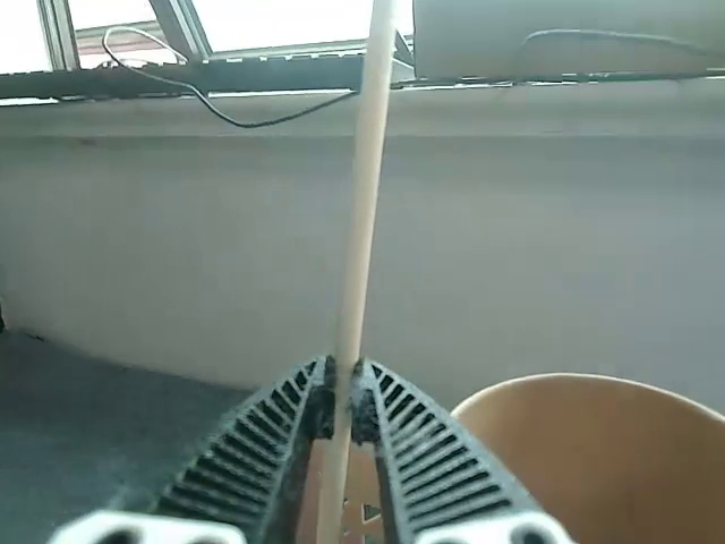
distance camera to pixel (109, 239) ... 52.5 cm
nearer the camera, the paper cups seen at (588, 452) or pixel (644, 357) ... the paper cups seen at (588, 452)
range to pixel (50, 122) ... 48.6 cm
